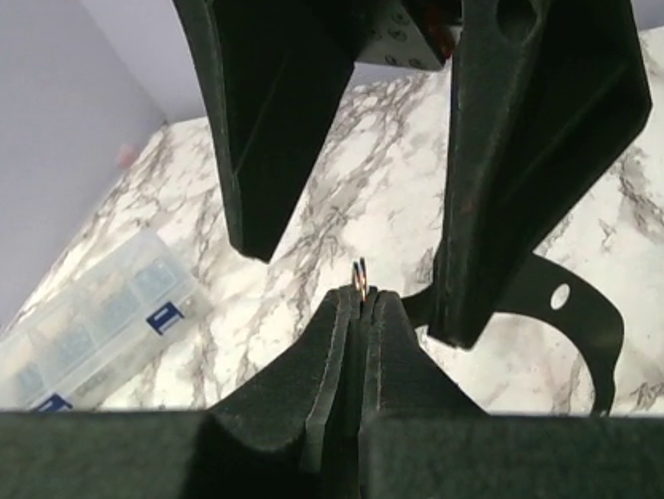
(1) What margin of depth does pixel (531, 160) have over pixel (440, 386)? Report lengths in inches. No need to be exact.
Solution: 2 in
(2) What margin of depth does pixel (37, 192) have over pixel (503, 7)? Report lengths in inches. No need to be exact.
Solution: 27 in
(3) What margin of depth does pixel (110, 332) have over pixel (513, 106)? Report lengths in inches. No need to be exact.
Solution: 19 in
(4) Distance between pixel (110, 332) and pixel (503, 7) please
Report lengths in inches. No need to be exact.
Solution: 21 in
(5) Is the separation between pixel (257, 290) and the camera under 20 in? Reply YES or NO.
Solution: NO
